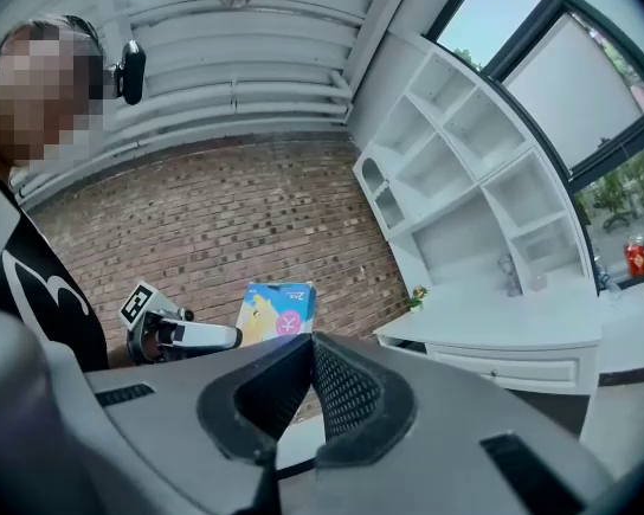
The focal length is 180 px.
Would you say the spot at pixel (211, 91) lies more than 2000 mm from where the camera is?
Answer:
no
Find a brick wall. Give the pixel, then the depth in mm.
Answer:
(227, 217), 1066 mm
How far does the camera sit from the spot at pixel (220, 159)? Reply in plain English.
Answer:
The distance between the lens and the spot at pixel (220, 159) is 1162 mm.
